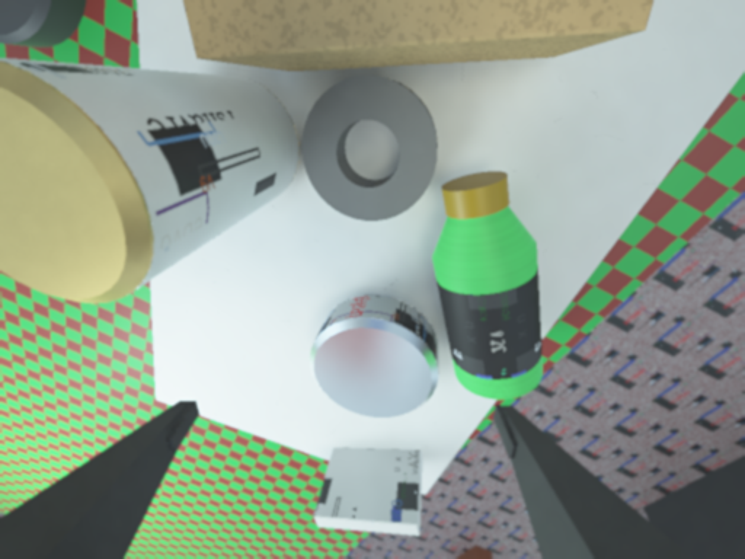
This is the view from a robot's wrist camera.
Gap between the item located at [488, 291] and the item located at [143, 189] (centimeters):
7.9 cm
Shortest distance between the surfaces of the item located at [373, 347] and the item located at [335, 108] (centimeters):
5.6 cm
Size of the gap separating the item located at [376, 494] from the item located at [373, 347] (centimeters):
7.8 cm
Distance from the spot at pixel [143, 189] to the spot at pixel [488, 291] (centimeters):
13.6 cm
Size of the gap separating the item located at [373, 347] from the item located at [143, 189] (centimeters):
7.9 cm
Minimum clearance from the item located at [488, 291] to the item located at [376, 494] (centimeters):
12.1 cm
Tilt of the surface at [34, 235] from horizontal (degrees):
0 degrees
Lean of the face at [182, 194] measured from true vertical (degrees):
0 degrees
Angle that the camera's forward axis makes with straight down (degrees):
30 degrees
